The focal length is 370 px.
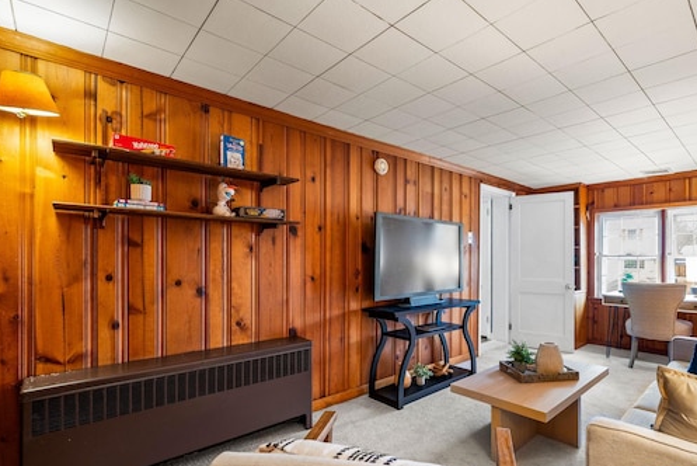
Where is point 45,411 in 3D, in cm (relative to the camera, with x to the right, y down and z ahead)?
(-141, 85, 187)

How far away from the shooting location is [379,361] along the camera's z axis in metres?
3.45

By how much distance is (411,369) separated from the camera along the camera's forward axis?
3.55 metres

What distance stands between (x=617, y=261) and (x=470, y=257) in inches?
93.8

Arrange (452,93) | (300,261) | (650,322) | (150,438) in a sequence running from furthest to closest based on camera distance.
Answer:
(650,322) > (300,261) > (452,93) > (150,438)

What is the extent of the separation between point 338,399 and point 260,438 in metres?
0.80

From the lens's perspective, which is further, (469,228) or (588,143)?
(469,228)

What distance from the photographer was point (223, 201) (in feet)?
8.60

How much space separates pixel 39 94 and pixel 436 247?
2988mm

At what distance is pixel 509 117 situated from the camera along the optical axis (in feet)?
9.36

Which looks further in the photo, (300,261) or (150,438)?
(300,261)

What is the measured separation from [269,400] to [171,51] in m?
2.17

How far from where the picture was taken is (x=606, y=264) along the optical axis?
16.6 feet

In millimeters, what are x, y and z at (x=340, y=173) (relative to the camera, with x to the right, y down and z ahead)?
(-52, -510, 3346)

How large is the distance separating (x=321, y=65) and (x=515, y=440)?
2613 mm

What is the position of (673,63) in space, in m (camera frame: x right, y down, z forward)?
(1.85, -0.95, 2.00)

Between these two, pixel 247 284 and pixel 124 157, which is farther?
pixel 247 284

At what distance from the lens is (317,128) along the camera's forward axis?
318 centimetres

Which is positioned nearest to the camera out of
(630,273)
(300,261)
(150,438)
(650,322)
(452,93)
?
(150,438)

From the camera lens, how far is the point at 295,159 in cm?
310

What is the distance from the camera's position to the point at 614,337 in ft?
15.6

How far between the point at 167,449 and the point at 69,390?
600 mm

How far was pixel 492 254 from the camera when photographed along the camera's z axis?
18.1 ft
